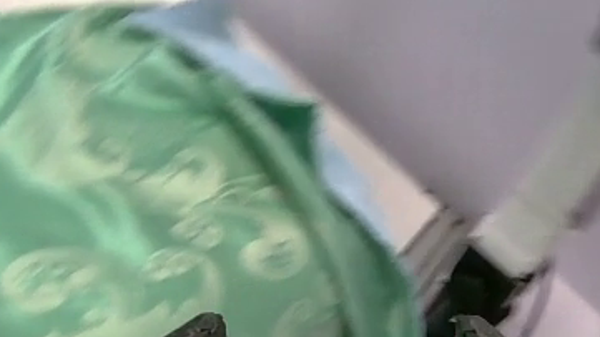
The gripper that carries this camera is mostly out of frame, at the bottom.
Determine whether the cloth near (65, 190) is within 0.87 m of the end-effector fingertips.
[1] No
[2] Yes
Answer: 2
